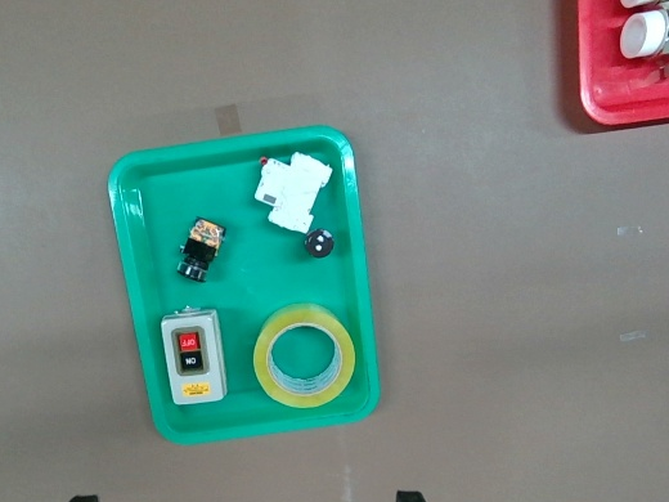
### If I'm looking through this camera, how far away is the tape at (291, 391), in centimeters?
55.2 centimeters

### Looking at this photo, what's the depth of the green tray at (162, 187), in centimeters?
55.1 centimeters

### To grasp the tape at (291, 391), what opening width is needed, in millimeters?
109 millimeters

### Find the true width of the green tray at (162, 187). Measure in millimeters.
262 millimeters

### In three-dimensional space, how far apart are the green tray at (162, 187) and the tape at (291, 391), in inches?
10.5 inches

